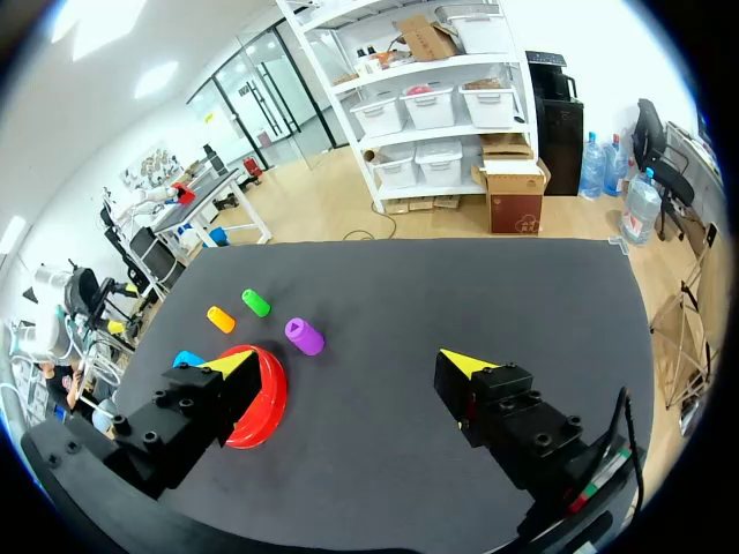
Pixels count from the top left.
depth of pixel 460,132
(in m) 1.166 m
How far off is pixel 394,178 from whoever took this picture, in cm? 167.6 cm
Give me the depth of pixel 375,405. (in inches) 9.9 in
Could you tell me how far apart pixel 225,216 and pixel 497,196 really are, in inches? 143.6 in
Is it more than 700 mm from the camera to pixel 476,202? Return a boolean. true
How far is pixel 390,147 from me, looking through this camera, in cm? 171.4 cm
